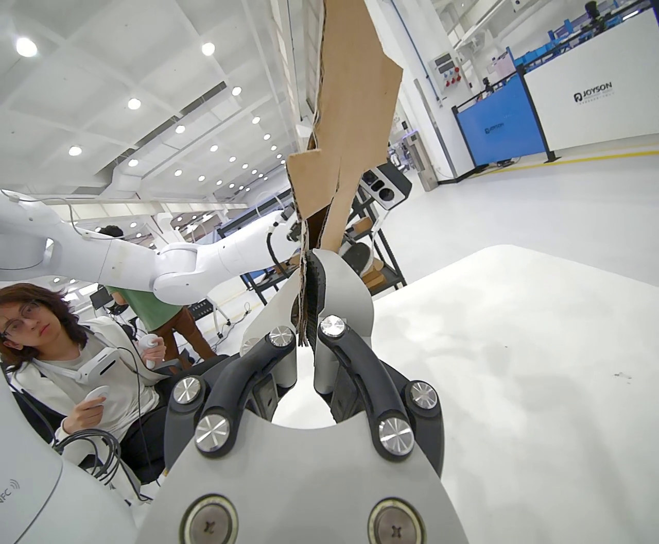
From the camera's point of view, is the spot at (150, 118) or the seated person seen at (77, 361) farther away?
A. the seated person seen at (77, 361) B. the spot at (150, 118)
B
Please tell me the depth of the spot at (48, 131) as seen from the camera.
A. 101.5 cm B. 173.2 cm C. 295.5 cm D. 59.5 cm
C
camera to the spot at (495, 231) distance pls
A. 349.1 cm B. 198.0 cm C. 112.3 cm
B
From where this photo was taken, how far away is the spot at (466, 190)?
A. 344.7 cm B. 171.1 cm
A
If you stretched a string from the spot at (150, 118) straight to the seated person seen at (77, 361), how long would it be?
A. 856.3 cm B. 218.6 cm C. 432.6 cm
C
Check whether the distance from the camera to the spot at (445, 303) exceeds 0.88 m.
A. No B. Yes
A
